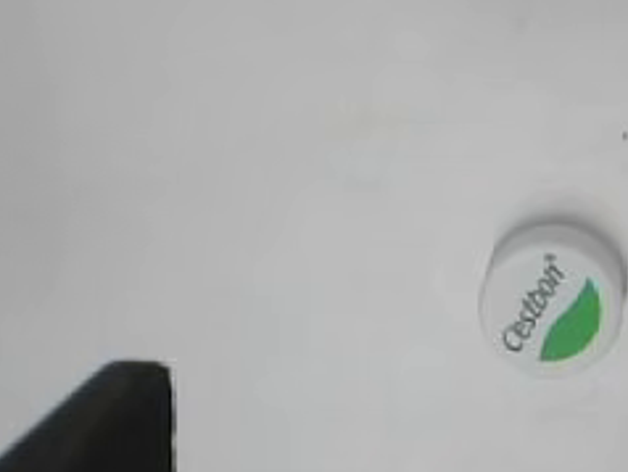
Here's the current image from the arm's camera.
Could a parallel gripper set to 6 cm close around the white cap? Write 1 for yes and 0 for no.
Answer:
1
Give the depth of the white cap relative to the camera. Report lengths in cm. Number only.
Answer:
28.0
